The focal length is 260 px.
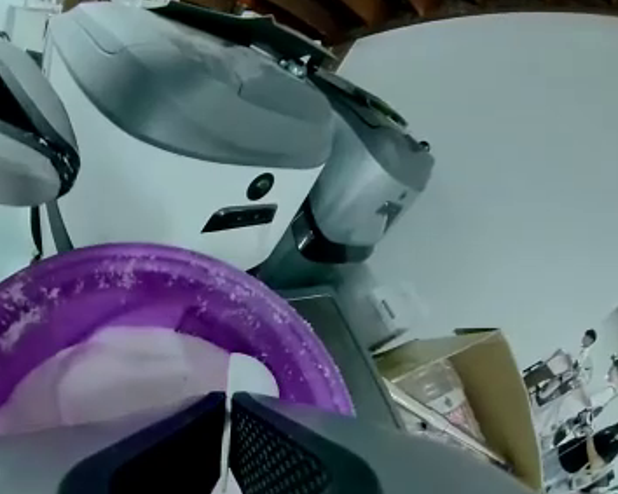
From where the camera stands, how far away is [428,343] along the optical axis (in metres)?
0.825

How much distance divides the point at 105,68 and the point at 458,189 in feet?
3.985

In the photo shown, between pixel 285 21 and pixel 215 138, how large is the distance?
149.6 centimetres

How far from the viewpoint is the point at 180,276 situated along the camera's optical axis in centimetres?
11.9

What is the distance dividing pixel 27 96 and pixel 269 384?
0.177m

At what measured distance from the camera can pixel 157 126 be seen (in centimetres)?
23.7

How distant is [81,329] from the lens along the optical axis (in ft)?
0.323

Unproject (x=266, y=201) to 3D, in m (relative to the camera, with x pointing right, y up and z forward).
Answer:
(-0.070, 0.077, 0.441)

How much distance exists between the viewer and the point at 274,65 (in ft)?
0.994

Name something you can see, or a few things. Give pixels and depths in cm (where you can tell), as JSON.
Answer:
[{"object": "white detergent powder", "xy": [116, 367], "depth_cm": 11.6}, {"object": "round purple plastic tub", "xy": [116, 260], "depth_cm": 9.4}, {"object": "thin white strip", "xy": [226, 451]}]

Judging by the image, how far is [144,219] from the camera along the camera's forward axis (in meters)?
0.301

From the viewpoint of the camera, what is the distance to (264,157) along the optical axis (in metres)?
0.359

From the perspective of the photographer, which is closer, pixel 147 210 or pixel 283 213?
pixel 147 210

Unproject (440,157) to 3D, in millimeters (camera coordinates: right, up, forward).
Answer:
(574, 376, 1118)

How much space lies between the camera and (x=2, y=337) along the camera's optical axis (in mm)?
54

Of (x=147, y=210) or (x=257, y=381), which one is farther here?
(x=147, y=210)

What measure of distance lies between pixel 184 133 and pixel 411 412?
0.652 m

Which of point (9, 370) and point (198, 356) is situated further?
point (198, 356)
